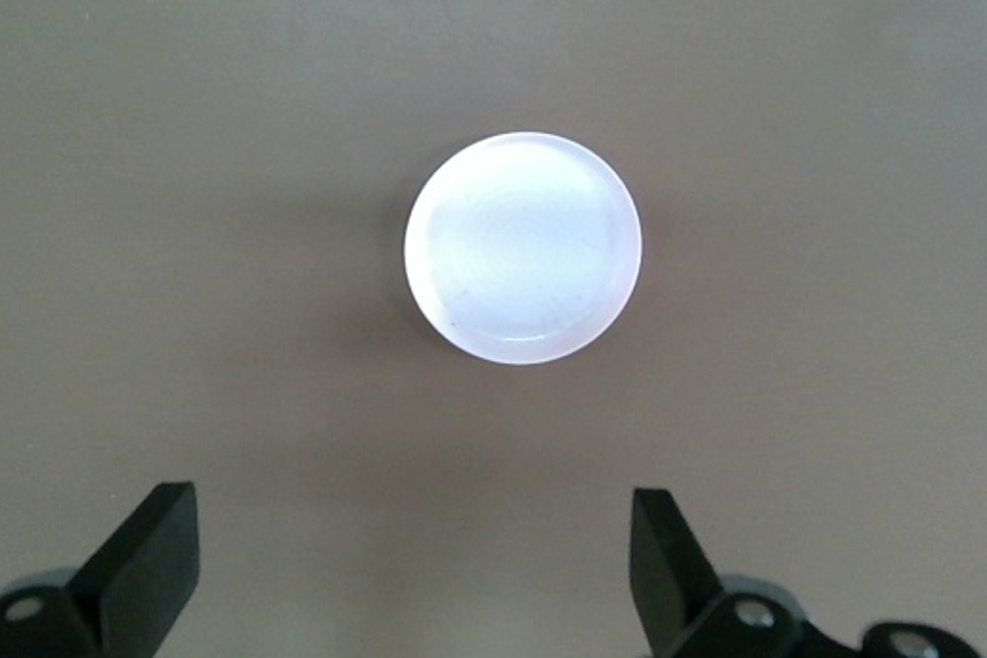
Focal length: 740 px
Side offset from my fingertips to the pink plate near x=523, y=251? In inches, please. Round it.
right 2 in
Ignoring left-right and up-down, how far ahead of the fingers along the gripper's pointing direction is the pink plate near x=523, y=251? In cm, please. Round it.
43 cm
